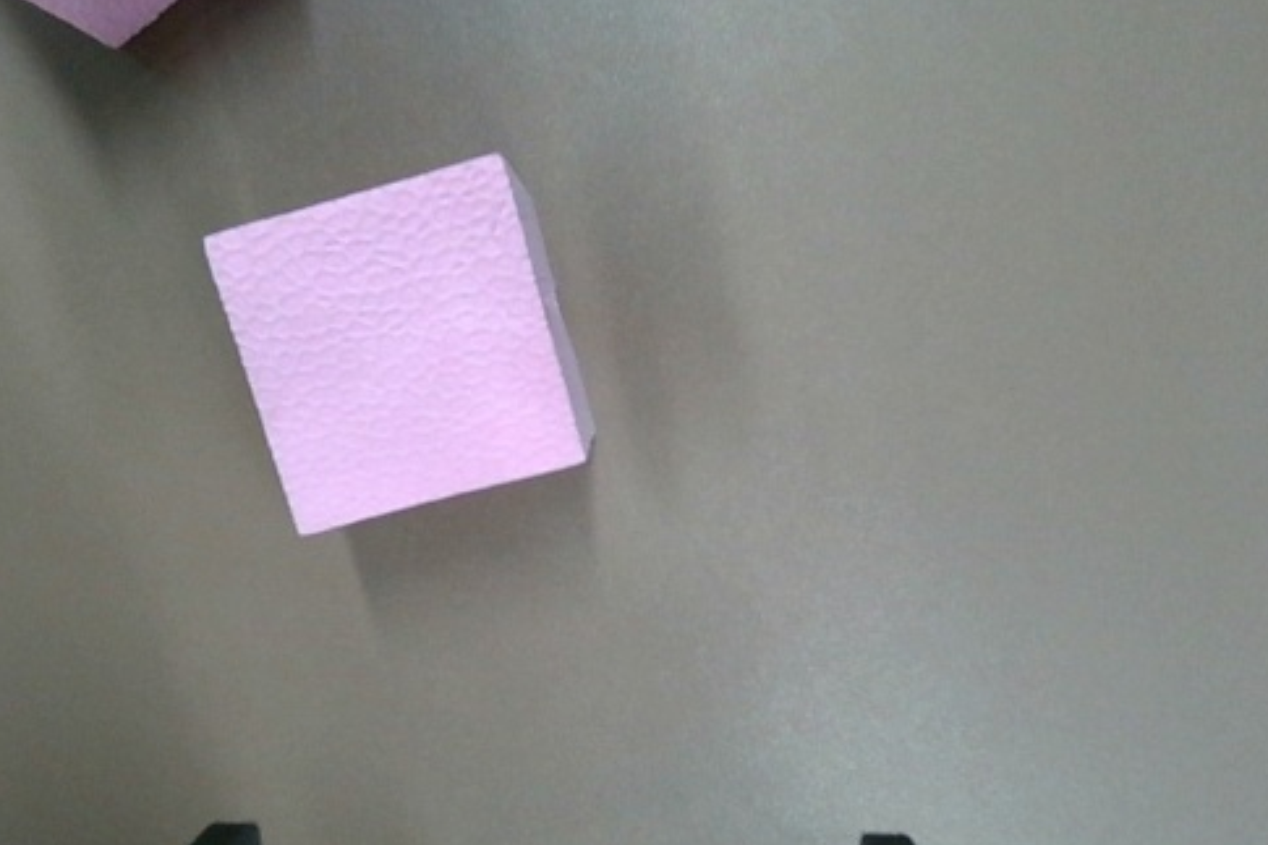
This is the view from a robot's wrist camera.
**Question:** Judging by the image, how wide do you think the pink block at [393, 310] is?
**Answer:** 6.1 centimeters

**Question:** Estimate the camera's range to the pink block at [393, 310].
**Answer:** 19.1 centimeters

